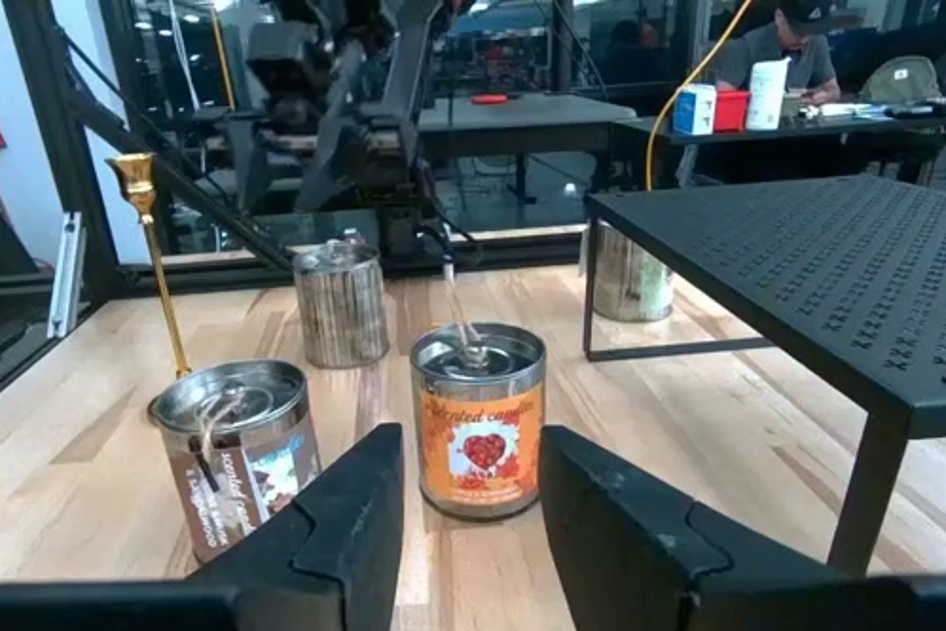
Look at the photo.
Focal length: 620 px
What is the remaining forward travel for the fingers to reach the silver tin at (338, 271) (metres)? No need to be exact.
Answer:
Around 0.41 m to go.
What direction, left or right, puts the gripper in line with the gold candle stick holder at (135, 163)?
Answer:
From what I can see, left.
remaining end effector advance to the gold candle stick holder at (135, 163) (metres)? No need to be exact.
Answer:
Estimated 0.33 m.
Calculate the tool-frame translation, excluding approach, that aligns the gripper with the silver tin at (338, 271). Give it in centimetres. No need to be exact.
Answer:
You'd move 8 cm left and 7 cm down.
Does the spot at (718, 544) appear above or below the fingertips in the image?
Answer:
The spot at (718, 544) appears below the fingertips in the image.
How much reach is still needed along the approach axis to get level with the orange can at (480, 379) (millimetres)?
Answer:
Something like 191 mm.
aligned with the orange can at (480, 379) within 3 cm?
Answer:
no
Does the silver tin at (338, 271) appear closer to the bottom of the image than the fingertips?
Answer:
No.
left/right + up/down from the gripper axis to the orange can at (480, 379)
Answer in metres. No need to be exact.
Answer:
Shift 0.02 m right and 0.07 m down.
